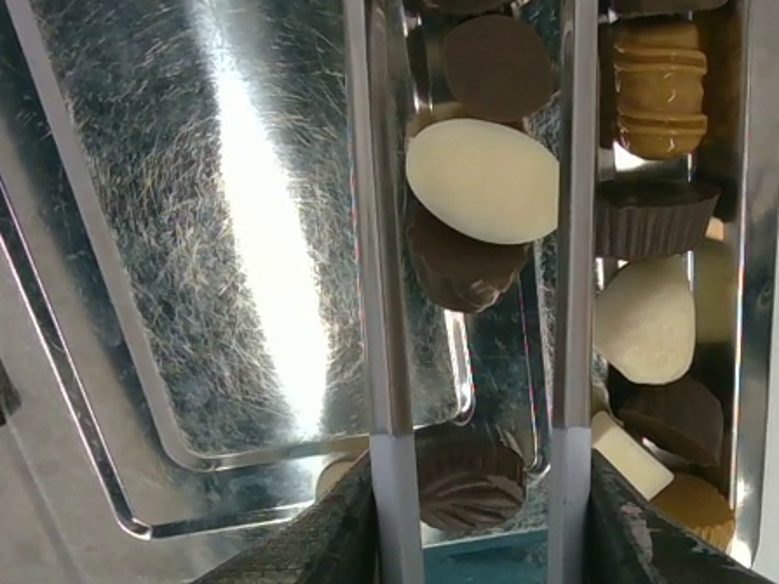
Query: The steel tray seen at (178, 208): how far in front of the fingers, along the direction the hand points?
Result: 7.1 cm
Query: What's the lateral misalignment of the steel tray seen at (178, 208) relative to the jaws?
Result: 7.7 cm left
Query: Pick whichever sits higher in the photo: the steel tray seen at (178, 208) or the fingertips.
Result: the steel tray seen at (178, 208)
